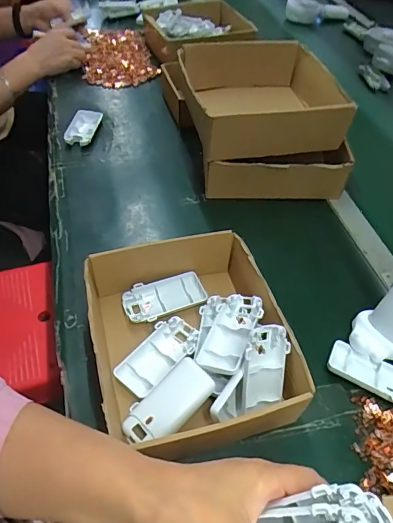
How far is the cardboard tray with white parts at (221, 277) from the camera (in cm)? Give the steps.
Endpoints: (173, 238), (214, 448)
Actual size ≈ 22.3 cm
Size in pixels = √((214 - 173)² + (448 - 238)²) = 214 px
Focal length ≈ 410 px
Depth = focal length · actual size / size in pixels = 410 · 22.3 / 214 = 42.7 cm
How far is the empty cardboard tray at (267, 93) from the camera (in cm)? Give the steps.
Endpoints: (186, 102), (355, 104)
Actual size ≈ 25.7 cm
Size in pixels = √((355 - 186)² + (104 - 102)²) = 169 px
Depth = focal length · actual size / size in pixels = 410 · 25.7 / 169 = 62.3 cm
